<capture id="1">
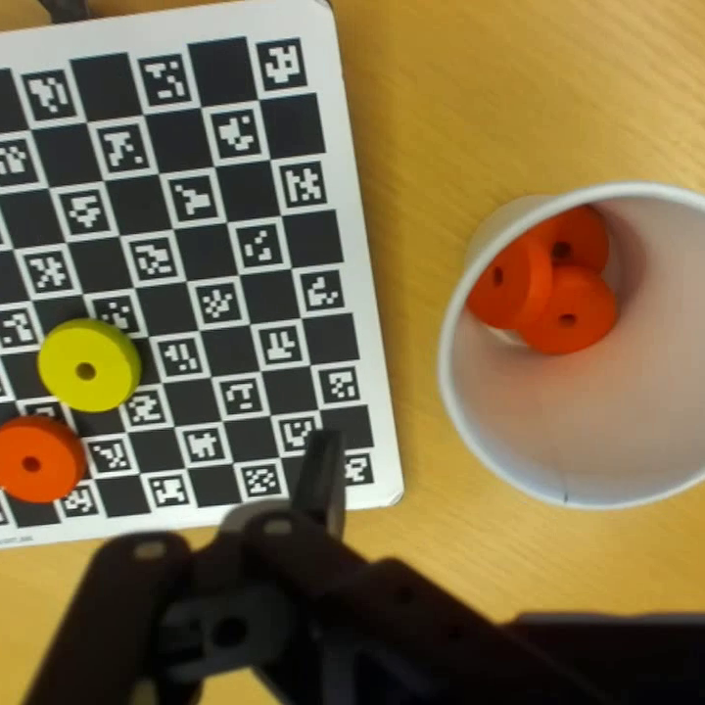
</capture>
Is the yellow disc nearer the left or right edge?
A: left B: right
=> A
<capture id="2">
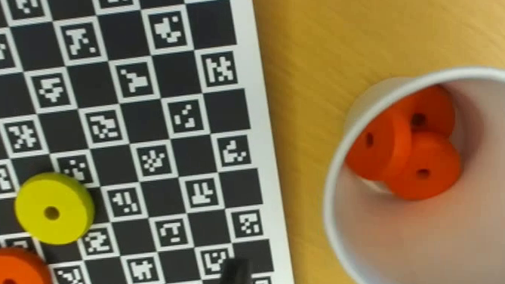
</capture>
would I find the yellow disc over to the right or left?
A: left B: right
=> A
